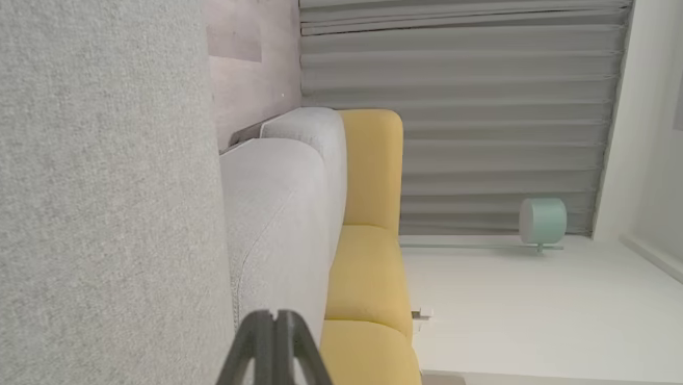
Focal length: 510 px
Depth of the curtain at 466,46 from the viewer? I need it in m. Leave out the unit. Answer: 3.457
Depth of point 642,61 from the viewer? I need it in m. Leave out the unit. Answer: 3.411
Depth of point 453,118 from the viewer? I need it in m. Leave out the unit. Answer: 3.546
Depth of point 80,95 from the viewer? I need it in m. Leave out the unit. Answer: 0.188
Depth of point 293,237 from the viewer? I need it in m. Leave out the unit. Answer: 0.913
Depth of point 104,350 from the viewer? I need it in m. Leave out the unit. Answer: 0.188
